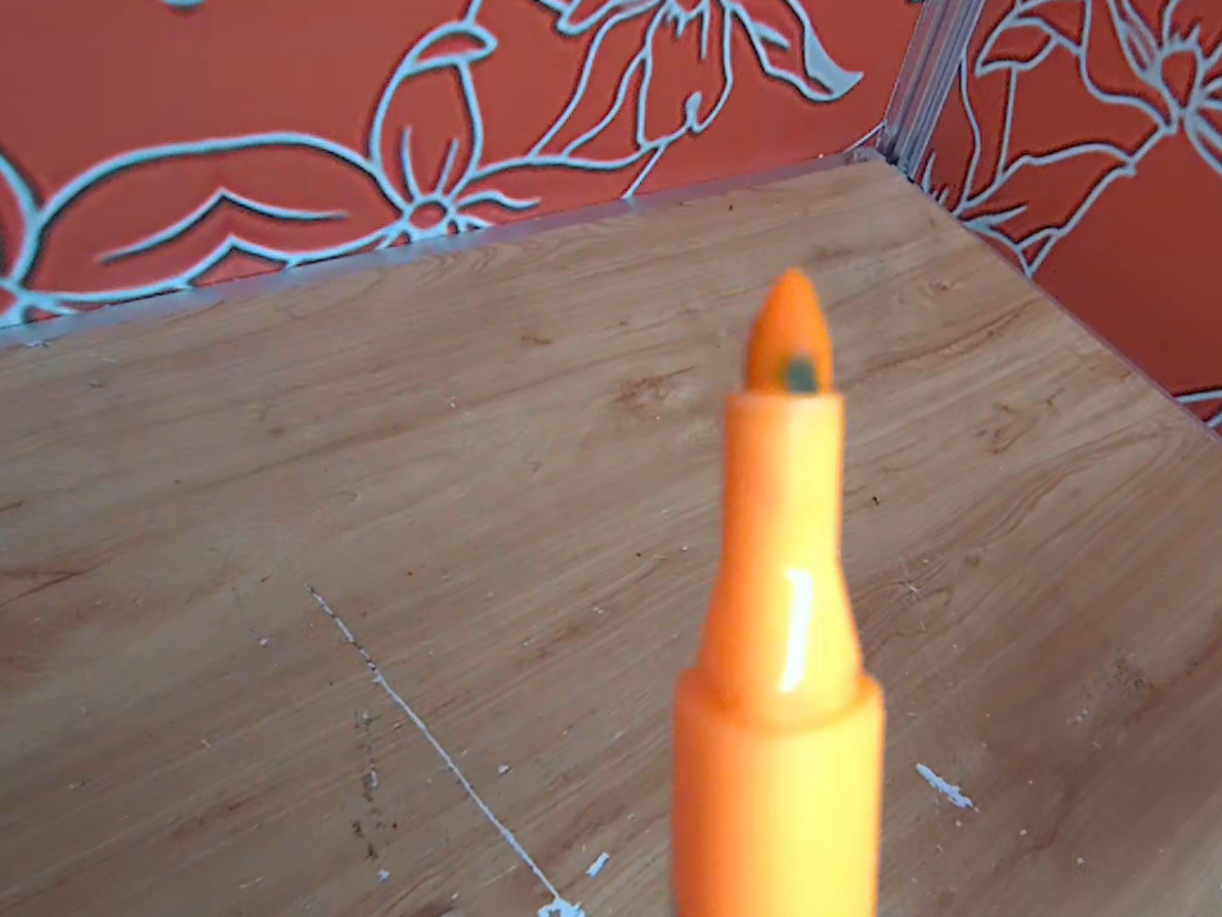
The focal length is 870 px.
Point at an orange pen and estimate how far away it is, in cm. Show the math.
Pixel: (777, 736)
Endpoints: (673, 787), (879, 791)
Span in the image = √((879 − 673)² + (791 − 787)²) = 206 px
Physical span ≈ 1.4 cm
Depth = focal length × physical span ÷ span in the image = 870 × 1.4 ÷ 206 = 5.9 cm
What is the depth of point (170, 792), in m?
0.31
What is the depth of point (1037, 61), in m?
0.72
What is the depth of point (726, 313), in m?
0.57
